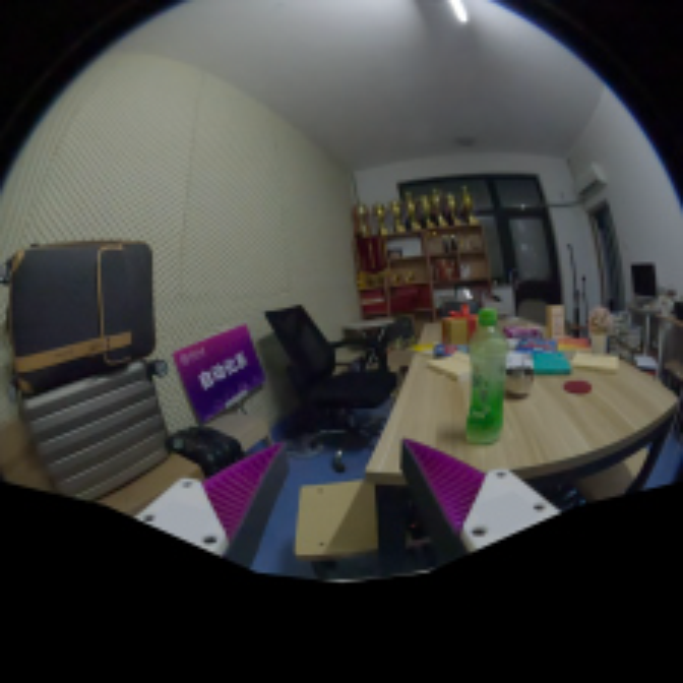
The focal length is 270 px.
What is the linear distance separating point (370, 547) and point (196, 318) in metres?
1.316

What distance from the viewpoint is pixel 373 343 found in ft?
6.072

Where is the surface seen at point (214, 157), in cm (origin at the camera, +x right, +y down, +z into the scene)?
(-82.5, -117.8, 125.0)

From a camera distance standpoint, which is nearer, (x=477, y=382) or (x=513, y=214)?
(x=477, y=382)

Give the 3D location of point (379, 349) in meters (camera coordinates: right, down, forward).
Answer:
(0.253, 0.063, 1.842)

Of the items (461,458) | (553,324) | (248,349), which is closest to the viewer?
(461,458)

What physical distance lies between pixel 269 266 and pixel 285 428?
3.985ft

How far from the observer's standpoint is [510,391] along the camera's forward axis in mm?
486

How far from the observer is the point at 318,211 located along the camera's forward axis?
2.571 m

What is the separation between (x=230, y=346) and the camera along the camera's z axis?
147.7 centimetres

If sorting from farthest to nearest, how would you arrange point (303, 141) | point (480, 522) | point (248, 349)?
point (303, 141), point (248, 349), point (480, 522)

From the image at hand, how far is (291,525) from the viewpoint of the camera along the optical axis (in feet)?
3.534

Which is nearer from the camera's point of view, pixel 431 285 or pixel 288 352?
pixel 288 352

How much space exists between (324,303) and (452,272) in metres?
1.727

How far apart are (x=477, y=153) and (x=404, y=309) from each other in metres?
2.689

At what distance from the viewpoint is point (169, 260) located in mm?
1084

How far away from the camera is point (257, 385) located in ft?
5.486

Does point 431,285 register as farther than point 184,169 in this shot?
Yes

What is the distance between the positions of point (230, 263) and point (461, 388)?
1.466 meters

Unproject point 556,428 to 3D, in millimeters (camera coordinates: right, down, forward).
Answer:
(368, 153, 325)

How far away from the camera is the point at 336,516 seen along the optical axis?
2.409 feet

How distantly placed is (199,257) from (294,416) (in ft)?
4.609

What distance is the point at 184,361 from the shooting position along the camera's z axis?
116.2cm
